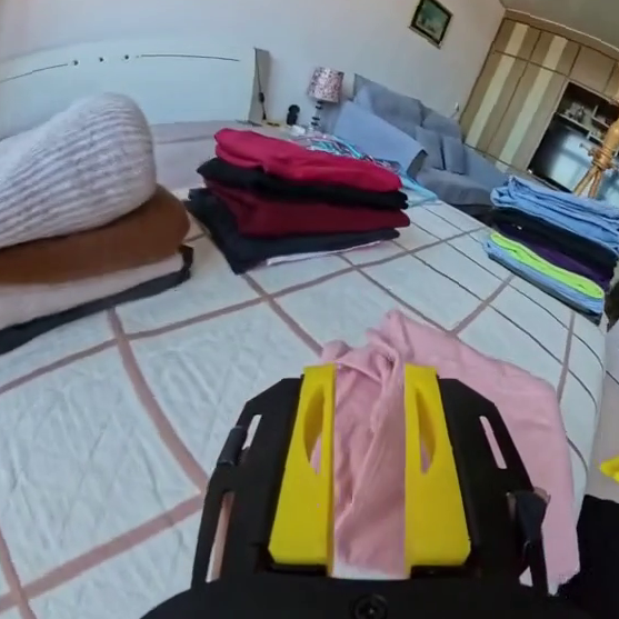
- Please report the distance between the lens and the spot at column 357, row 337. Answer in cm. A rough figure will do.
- 41 centimetres
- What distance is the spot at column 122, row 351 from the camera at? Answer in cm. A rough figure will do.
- 32 centimetres
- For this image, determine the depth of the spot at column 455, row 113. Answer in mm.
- 3424 millimetres
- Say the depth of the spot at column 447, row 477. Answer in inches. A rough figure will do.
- 3 inches
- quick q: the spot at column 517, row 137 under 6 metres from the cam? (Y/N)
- Y
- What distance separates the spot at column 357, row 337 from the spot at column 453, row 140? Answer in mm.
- 3760 millimetres
